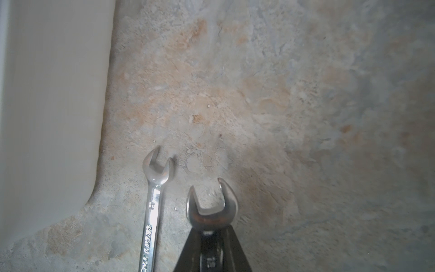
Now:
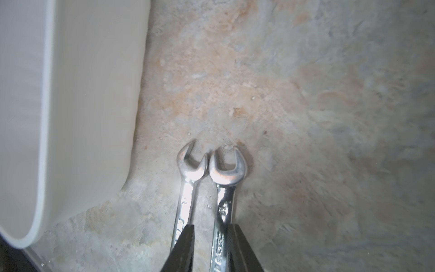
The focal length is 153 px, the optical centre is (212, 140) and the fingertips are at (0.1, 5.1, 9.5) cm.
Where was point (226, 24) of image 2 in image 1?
[182, 43]
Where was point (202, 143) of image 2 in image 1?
[166, 149]
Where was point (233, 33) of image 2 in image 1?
[188, 50]
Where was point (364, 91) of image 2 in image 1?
[291, 97]
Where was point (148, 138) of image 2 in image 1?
[114, 148]
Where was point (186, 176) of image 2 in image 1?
[152, 182]
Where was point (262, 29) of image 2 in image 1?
[212, 48]
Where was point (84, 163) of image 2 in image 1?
[44, 175]
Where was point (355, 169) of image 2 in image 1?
[291, 161]
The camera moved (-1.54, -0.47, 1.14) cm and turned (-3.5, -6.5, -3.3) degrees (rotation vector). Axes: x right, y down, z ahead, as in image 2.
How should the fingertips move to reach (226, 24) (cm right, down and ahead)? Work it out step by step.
In image 1: (182, 43)
Lens distortion: small
Corrected for the turn = (182, 43) rotated by (3.5, 6.5, 3.3) degrees = (205, 30)
Parallax in x = 205 - 226 = -21 px
Pixels from centre = 205 - 212 = -7 px
Depth = (focal length × move right - pixels from centre × move ahead) / parallax = (153 × (-1.54) - (-7) × 1.14) / (-21) = (-235.62 - (-7.98)) / (-21) = -227.64 / (-21) = 10.8 cm
Right of the camera ≈ 1.0 cm
Down from the camera ≈ -7.6 cm
Offset = (right, down, depth) - fingertips = (1.0, -7.6, 10.8) - (0.1, 5.1, 9.5) = (0.9, -12.7, 1.3) cm
Is that point where the fingertips would close? no
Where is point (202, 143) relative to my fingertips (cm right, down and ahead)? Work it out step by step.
In image 1: (166, 149)
Lens distortion: small
Corrected for the turn = (166, 149) rotated by (3.5, 6.5, 3.3) degrees = (184, 137)
Parallax in x = 184 - 202 = -18 px
Pixels from centre = 184 - 212 = -28 px
Depth = (focal length × move right - pixels from centre × move ahead) / parallax = (153 × (-1.54) - (-28) × 1.14) / (-18) = (-235.62 - (-31.92)) / (-18) = -203.7 / (-18) = 11.3 cm
Right of the camera = (x - centre x) × depth / focal length = (202 - 212) × 11.3 / 153 = -0.7 cm
Down from the camera = (y - centre y) × depth / focal length = (143 - 140) × 11.3 / 153 = 0.2 cm
Offset = (right, down, depth) - fingertips = (-0.7, 0.2, 11.3) - (0.1, 5.1, 9.5) = (-0.8, -4.9, 1.8) cm
Is that point where the fingertips would close? no
